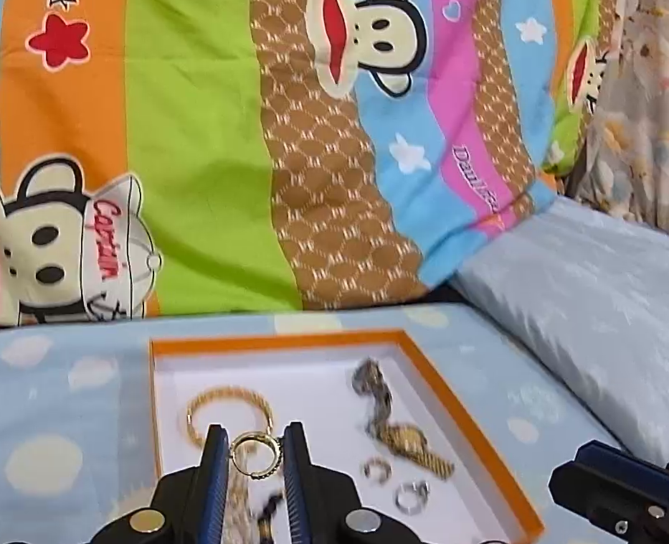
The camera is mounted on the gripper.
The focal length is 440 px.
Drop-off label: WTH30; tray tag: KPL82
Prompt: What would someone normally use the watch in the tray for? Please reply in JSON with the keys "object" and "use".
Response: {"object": "watch", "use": "telling the time"}

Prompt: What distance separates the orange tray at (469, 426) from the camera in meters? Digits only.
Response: 0.285

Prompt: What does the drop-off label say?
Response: The drop-off label says WTH30.

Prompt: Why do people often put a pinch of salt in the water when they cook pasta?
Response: Salting the water seasons the pasta as it cooks, so it tastes better.

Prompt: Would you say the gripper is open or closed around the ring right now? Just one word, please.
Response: Closed

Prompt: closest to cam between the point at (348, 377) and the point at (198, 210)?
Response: point at (348, 377)

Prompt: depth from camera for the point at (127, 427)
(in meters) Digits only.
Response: 0.247

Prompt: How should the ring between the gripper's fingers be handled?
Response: Gently, without squeezing too hard.

